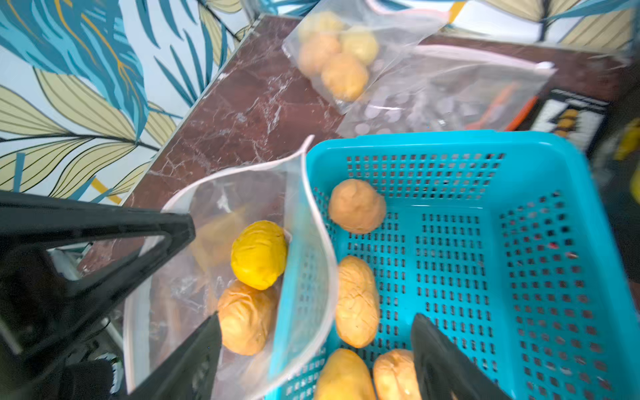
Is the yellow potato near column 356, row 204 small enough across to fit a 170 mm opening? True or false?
True.
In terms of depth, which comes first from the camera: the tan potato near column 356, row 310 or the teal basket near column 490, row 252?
tan potato
